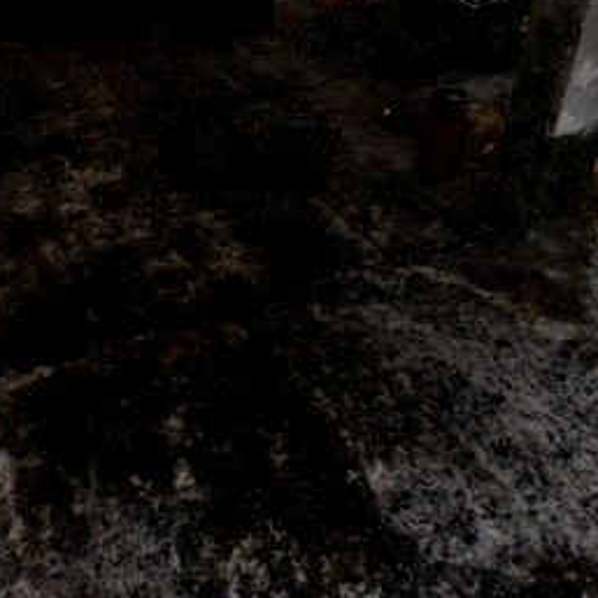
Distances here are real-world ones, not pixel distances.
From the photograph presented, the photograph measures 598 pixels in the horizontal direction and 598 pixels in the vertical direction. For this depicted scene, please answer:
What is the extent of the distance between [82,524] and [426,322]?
3240 mm

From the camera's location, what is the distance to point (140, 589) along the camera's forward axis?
443 centimetres

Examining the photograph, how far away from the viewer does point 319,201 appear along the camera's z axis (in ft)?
25.8

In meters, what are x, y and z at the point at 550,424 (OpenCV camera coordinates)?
(1.65, 0.86, 5.68)

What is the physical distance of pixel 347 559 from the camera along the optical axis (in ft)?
15.5

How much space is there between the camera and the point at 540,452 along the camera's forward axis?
5.48 m

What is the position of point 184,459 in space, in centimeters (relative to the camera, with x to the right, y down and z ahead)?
(-84, 113, 521)

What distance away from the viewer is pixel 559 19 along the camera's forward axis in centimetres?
632

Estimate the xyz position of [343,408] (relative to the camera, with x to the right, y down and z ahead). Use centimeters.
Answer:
(26, 80, 568)

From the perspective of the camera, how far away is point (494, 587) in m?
4.68

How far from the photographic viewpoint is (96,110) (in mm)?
9535

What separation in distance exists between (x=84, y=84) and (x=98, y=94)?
0.43 m

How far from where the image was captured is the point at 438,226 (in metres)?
7.56

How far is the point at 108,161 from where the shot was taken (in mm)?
8462
